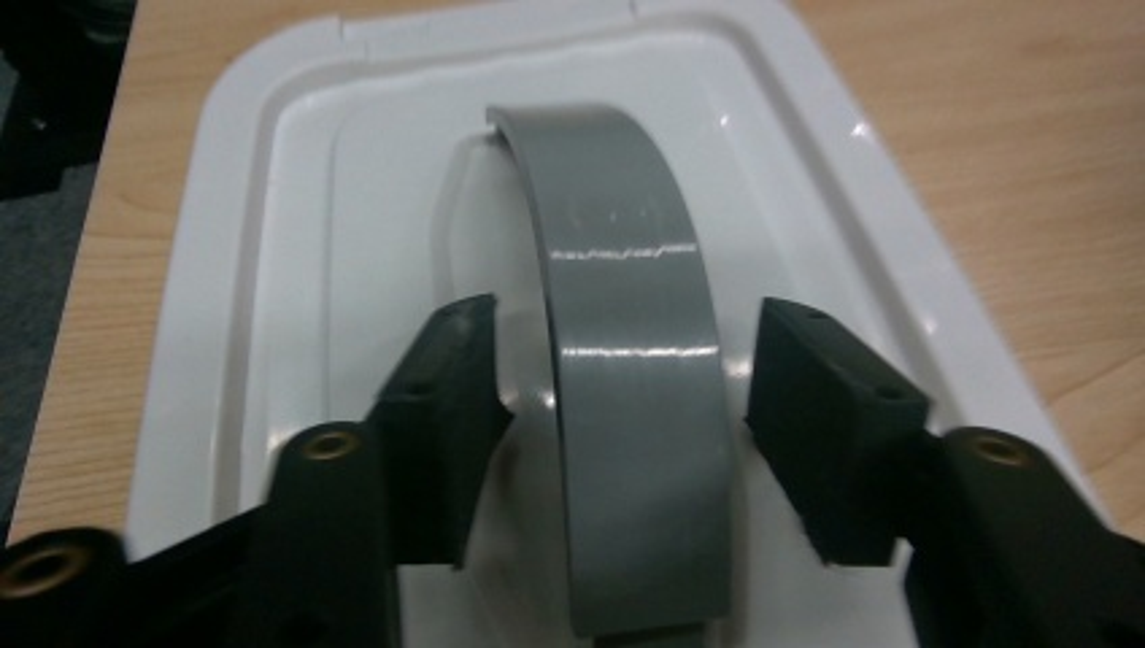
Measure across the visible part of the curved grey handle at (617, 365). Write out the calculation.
True span ~ 2.1 cm
Opposite edges: (556, 375), (719, 351)
Span in pixels = sqrt((719 - 556)**2 + (375 - 351)**2) = 165 px
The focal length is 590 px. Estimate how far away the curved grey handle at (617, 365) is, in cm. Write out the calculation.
Depth = focal length * true span / span in pixels = 590 * 2.1 / 165 = 7.5 cm
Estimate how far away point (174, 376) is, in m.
0.13
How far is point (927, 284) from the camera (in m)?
0.13
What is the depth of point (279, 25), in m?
0.19
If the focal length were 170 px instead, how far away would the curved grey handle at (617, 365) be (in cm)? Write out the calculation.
Depth = focal length * true span / span in pixels = 170 * 2.1 / 165 = 2.2 cm
